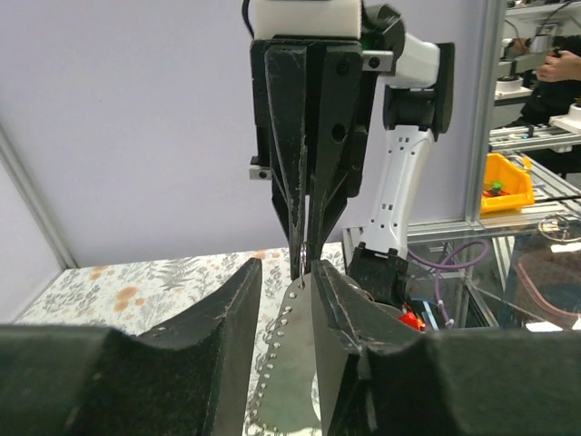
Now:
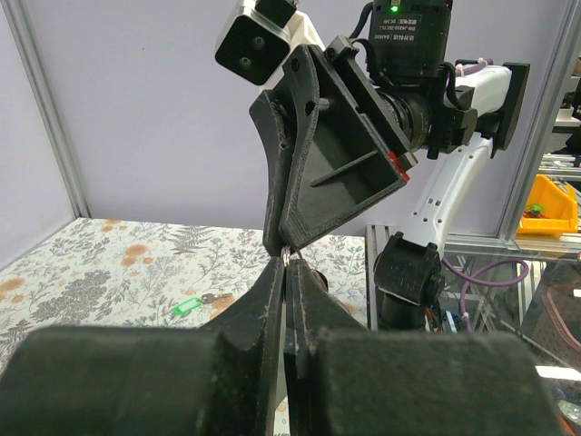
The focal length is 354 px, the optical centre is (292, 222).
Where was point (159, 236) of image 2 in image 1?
[147, 275]
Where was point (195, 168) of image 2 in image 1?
[170, 204]
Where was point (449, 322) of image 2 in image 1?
[427, 311]
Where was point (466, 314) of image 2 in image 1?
[440, 301]
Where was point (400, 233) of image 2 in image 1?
[363, 244]
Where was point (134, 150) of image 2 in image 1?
[109, 196]
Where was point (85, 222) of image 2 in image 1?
[73, 274]
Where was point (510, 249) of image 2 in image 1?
[476, 230]
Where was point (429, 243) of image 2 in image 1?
[390, 249]
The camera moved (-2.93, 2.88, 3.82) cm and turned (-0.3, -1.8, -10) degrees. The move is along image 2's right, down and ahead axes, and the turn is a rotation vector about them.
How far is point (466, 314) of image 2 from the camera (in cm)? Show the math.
In image 1: (440, 301)
Lens distortion: small
Without the rotation = (440, 301) rotated by (0.3, 1.8, 10) degrees = (437, 326)
Parallax in x = 437 - 466 = -29 px
Pixels from centre = 437 - 292 = 145 px
Depth = (focal length * move right - pixels from centre * move ahead) / parallax = (354 * (-2.93) - 145 * 3.82) / (-29) = (-1037.22 - 553.9) / (-29) = -1591.12 / (-29) = 54.9 cm
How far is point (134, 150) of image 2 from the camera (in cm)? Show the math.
In image 1: (109, 196)
Lens distortion: small
Without the rotation = (109, 196) rotated by (0.3, 1.8, 10) degrees = (130, 165)
Parallax in y = 165 - 150 = 15 px
Pixels from centre = 165 - 222 = -57 px
Depth = (focal length * move down - pixels from centre * move ahead) / parallax = (354 * 2.88 - (-57) * 3.82) / 15 = (1019.52 - (-217.74)) / 15 = 1237.26 / 15 = 82.5 cm
